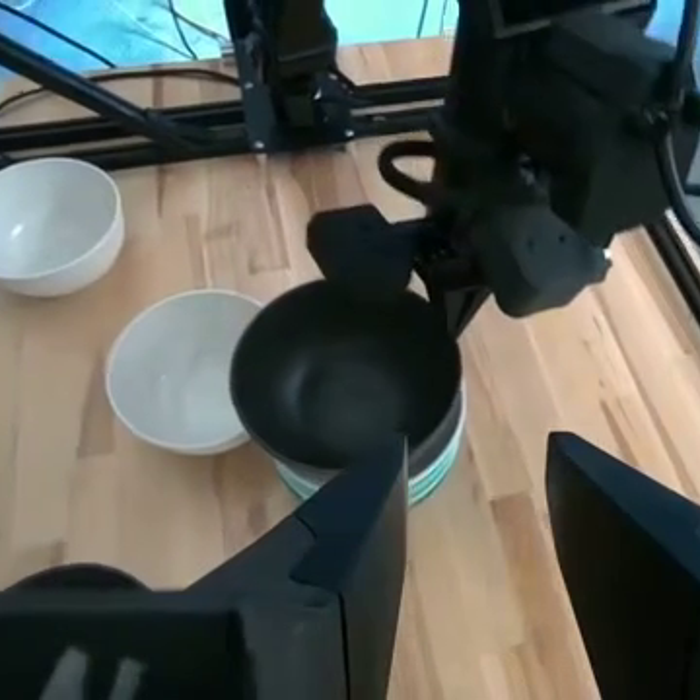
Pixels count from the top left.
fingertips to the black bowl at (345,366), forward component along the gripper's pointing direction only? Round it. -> Around 34 cm
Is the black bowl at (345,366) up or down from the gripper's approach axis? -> Down
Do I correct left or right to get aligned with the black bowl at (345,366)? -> Left
